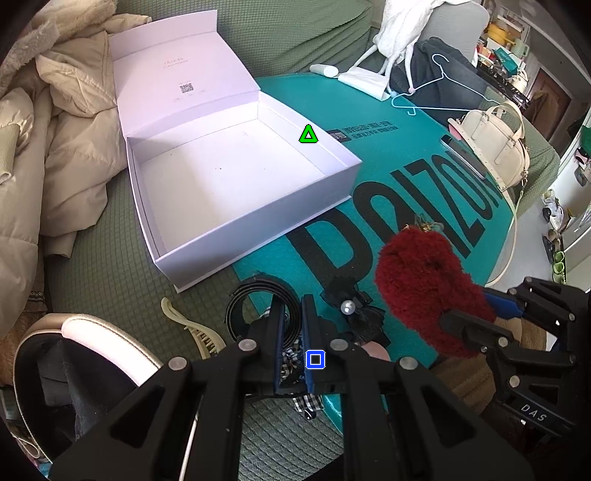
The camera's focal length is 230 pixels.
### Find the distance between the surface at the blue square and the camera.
approximately 2.9 inches

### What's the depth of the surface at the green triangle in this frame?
approximately 12.5 inches

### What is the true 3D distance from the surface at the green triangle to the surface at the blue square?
approximately 12.4 inches

